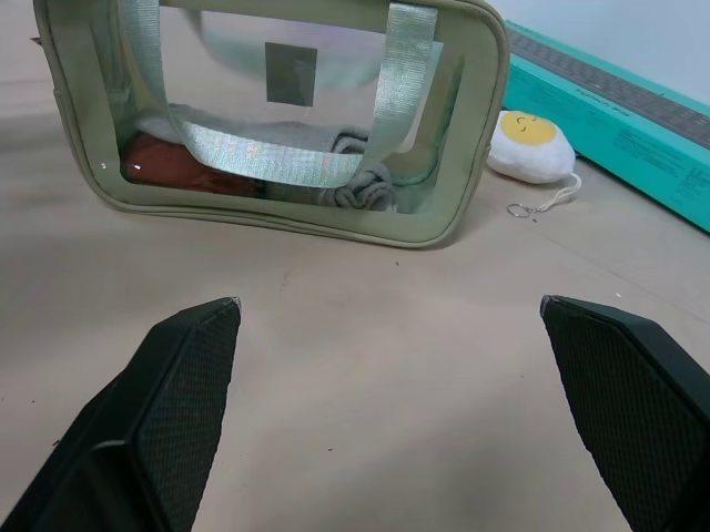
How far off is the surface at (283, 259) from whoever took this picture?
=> Approximately 283mm.
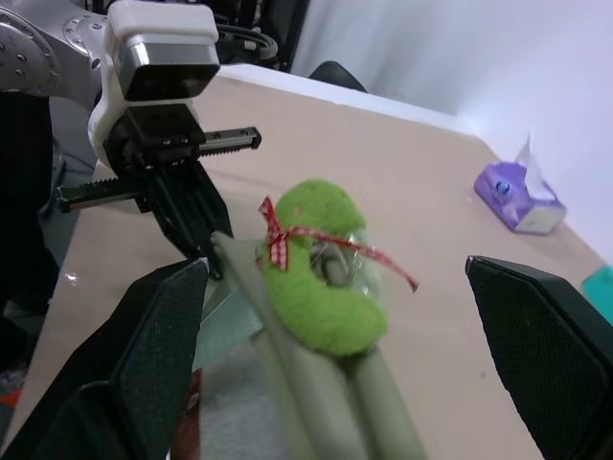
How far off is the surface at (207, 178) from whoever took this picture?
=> Approximately 220mm.
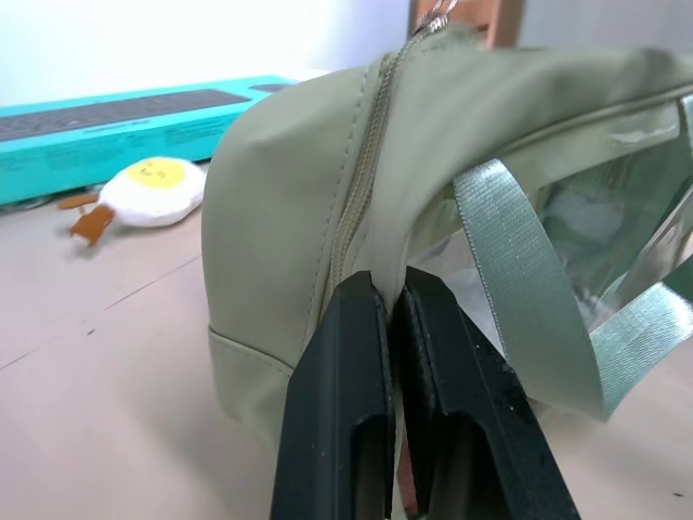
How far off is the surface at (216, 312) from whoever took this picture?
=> Approximately 141mm.
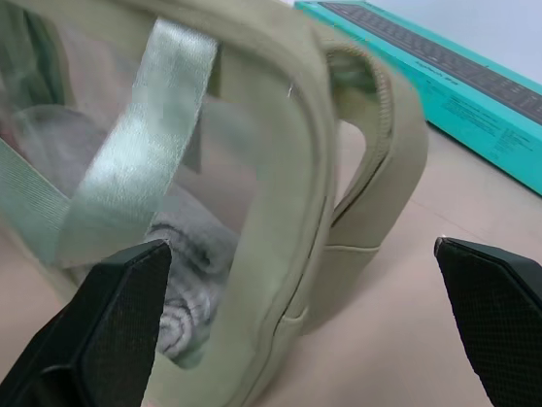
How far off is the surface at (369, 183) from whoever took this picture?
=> Approximately 125mm.
